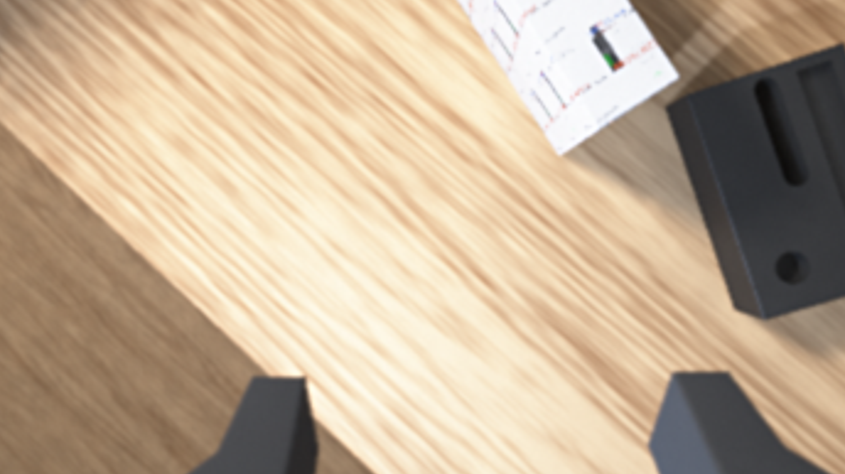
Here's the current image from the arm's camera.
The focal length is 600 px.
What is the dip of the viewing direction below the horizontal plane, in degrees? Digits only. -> 85
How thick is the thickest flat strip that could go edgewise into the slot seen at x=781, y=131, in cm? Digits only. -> 1.7
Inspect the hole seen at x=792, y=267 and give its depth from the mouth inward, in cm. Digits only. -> 1.4
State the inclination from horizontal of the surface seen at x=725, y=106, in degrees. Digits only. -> 0
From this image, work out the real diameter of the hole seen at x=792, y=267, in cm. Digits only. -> 2.3
